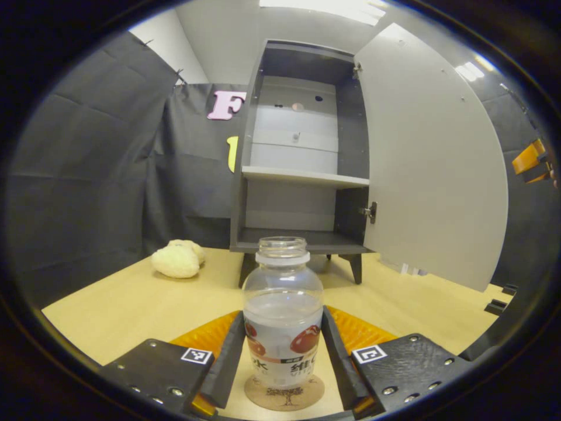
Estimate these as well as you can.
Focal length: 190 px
Input: How far off is the grey cabinet at (301, 145) from whoever took this picture? Reply in plain English.
Output: From the lens, the grey cabinet at (301, 145) is about 0.345 meters away.
Input: Estimate depth: the point at (151, 176). Reply in plain English.
Output: The point at (151, 176) lies at roughly 0.521 meters from the camera.
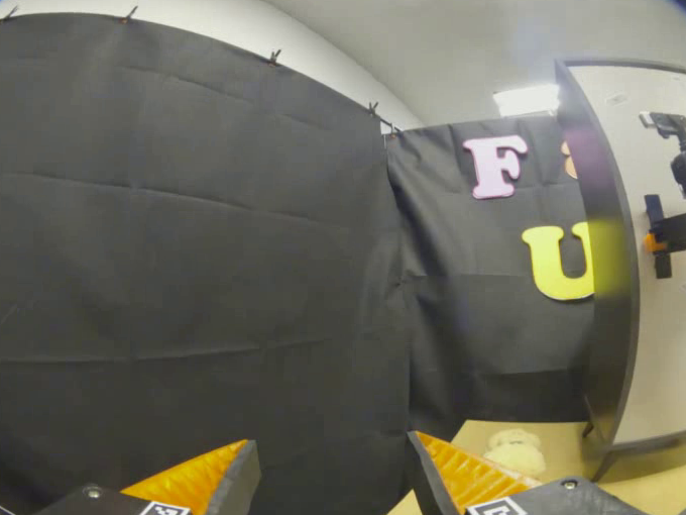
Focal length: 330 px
Input: How far off is the point at (564, 170) from whoever took this picture? Reply in plain English.
Output: From the lens, the point at (564, 170) is about 1.401 meters away.
Input: Estimate depth: the point at (481, 155). Reply in plain English.
Output: The point at (481, 155) lies at roughly 1.663 meters from the camera.
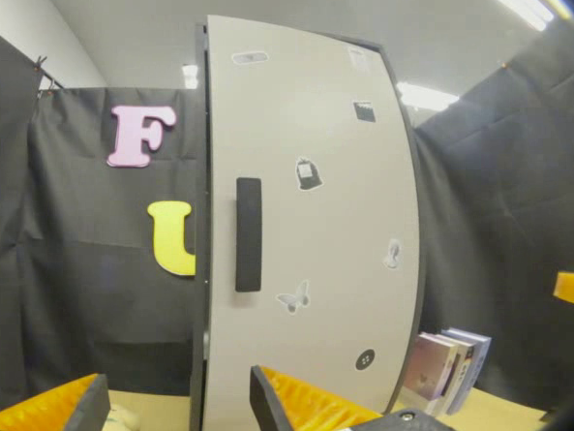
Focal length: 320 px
Input: How far off is the point at (55, 4) from whoever took this picture? Reply in plain English.
Output: From the lens, the point at (55, 4) is about 1.687 meters away.
Input: Estimate depth: the point at (143, 167). Reply in plain English.
Output: The point at (143, 167) lies at roughly 1.275 meters from the camera.
